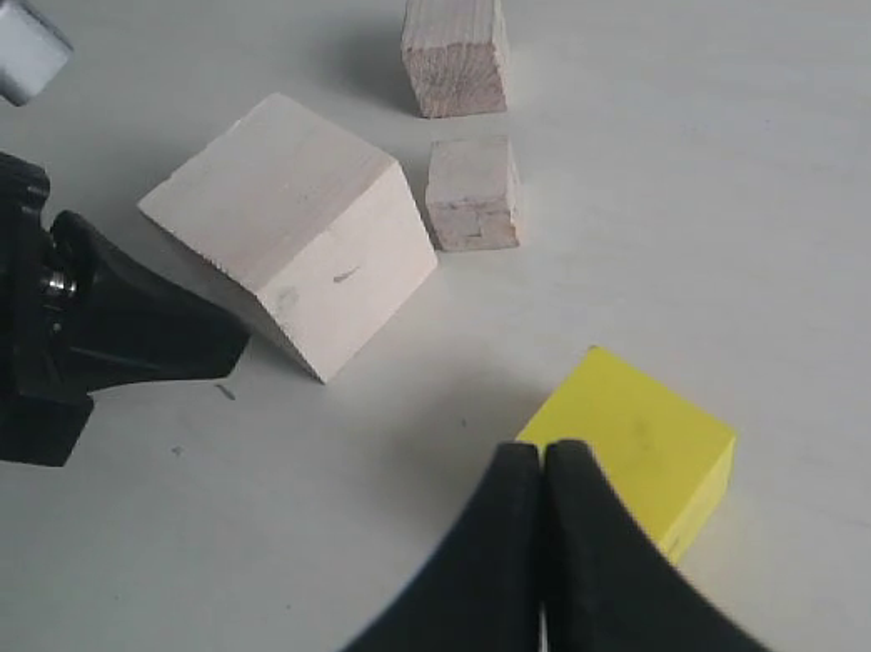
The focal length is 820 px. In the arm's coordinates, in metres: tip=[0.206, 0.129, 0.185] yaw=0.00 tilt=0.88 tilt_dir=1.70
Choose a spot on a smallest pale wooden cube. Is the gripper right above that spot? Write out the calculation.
Smallest pale wooden cube: at (473, 190)
Going straight down, the gripper lands at: (610, 647)
Gap right in the picture ≈ -0.054 m
Gap up in the picture ≈ 0.190 m
Picture right, in the arm's axes = (cos(yaw), sin(yaw)) = (cos(0.00), sin(0.00)) = (1.000, 0.000)
Picture up, in the arm's axes = (-sin(yaw), cos(yaw)) = (0.000, 1.000)
Move = gap right × picture right + gap up × picture up = -0.054 × (1.000, 0.000) + 0.190 × (0.000, 1.000) = (-0.054, 0.190) m
Goal = tip + move = (0.206, 0.129) + (-0.054, 0.190) = (0.152, 0.319) m
Distance to move = √((-0.054)² + 0.190²) = 0.198 m
Lined up (within 0.02 m)? 0.198 ≥ 0.02, so no
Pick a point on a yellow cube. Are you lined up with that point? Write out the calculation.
Yellow cube: at (664, 456)
Going straight down, the gripper lands at: (610, 647)
Gap right in the picture ≈ 0.023 m
Gap up in the picture ≈ 0.053 m
Picture right, in the arm's axes = (cos(yaw), sin(yaw)) = (cos(0.00), sin(0.00)) = (1.000, 0.000)
Picture up, in the arm's axes = (-sin(yaw), cos(yaw)) = (0.000, 1.000)
Move = gap right × picture right + gap up × picture up = 0.023 × (1.000, 0.000) + 0.053 × (0.000, 1.000) = (0.023, 0.053) m
Goal = tip + move = (0.206, 0.129) + (0.023, 0.053) = (0.229, 0.182) m
Distance to move = √(0.023² + 0.053²) = 0.058 m
Lined up (within 0.02 m)? 0.058 ≥ 0.02, so no
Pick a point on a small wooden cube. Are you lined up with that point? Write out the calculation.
Small wooden cube: at (454, 47)
Going straight down, the gripper lands at: (610, 647)
Gap right in the picture ≈ -0.066 m
Gap up in the picture ≈ 0.277 m
Picture right, in the arm's axes = (cos(yaw), sin(yaw)) = (cos(0.00), sin(0.00)) = (1.000, 0.000)
Picture up, in the arm's axes = (-sin(yaw), cos(yaw)) = (0.000, 1.000)
Move = gap right × picture right + gap up × picture up = -0.066 × (1.000, 0.000) + 0.277 × (0.000, 1.000) = (-0.066, 0.277) m
Goal = tip + move = (0.206, 0.129) + (-0.066, 0.277) = (0.140, 0.406) m
Distance to move = √((-0.066)² + 0.277²) = 0.285 m
Lined up (within 0.02 m)? 0.285 ≥ 0.02, so no
